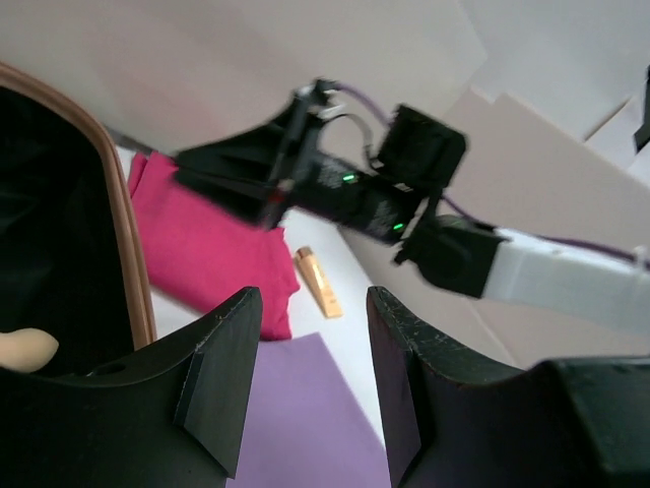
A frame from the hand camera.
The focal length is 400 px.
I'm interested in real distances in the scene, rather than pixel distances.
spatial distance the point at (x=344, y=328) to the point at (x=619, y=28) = 47.6 in
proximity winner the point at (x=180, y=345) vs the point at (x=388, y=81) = the point at (x=180, y=345)
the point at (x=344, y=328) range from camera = 28.0 in
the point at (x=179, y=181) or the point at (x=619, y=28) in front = the point at (x=179, y=181)
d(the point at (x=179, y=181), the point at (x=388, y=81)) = 24.9 in
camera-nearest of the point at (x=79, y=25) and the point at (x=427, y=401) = the point at (x=427, y=401)
